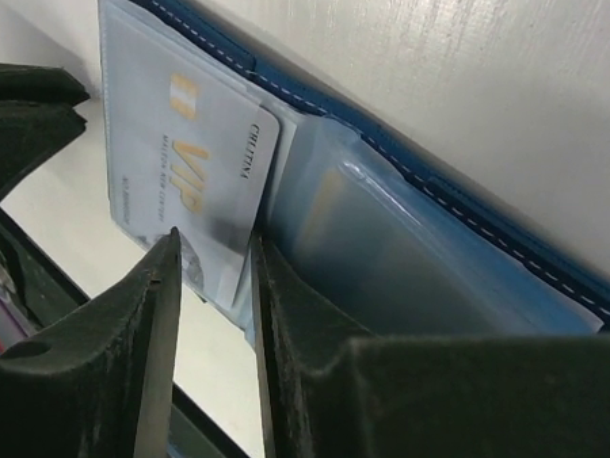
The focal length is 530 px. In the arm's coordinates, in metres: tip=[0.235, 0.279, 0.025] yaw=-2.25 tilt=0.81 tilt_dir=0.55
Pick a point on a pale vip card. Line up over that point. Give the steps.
Pale vip card: pixel (190, 140)
Going straight down, the gripper lands at: (227, 238)
Offset right in the picture ≈ -0.013 m
Offset up in the picture ≈ 0.028 m
Picture right, in the arm's axes = (cos(yaw), sin(yaw)) = (cos(-2.25), sin(-2.25)) = (-0.628, -0.778)
Picture up, in the arm's axes = (-sin(yaw), cos(yaw)) = (0.778, -0.628)
Move = offset right × picture right + offset up × picture up = -0.013 × (-0.628, -0.778) + 0.028 × (0.778, -0.628) = (0.030, -0.007) m
Goal = tip + move = (0.235, 0.279) + (0.030, -0.007) = (0.265, 0.272) m
Distance to move = √(0.030² + (-0.007)²) = 0.031 m
Already lined up (within 0.02 m)? 0.031 ≥ 0.02, so no
